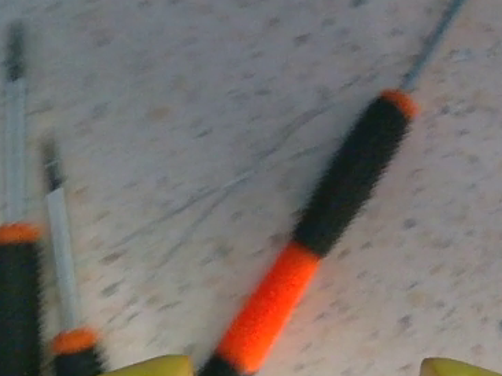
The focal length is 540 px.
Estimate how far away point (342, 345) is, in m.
0.141
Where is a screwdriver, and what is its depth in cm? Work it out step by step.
Position in the image: (362, 157)
Edges: (327, 169), (369, 195)
Apparent size = √((369 − 327)² + (195 − 169)²) = 49 px
Actual size ≈ 1.3 cm
Depth = focal length × actual size / apparent size = 540 × 1.3 / 49 = 14.3 cm
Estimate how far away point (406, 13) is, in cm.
14.4
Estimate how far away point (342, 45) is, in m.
0.143
